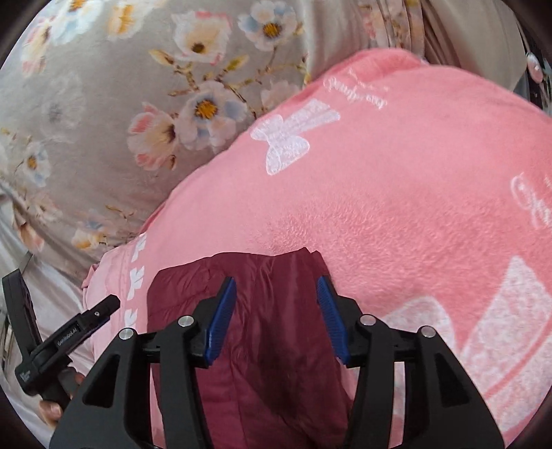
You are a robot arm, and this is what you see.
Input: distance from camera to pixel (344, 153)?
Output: about 33.5 centimeters
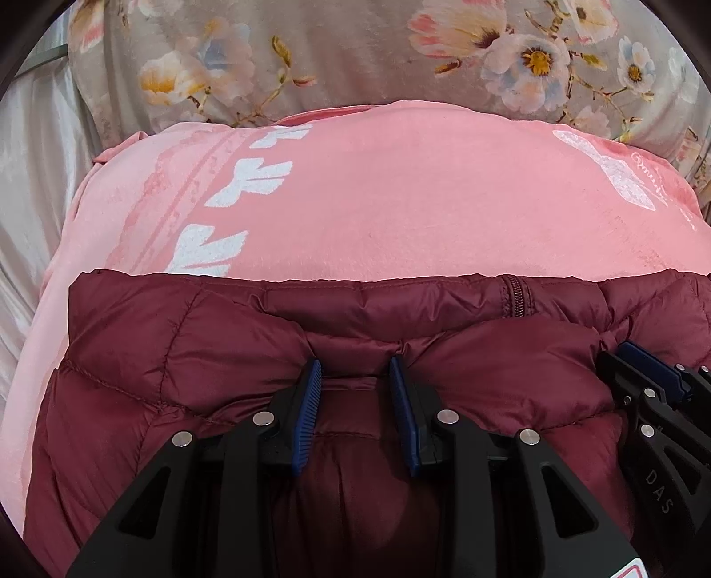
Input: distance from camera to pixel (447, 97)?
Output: about 39.7 centimeters
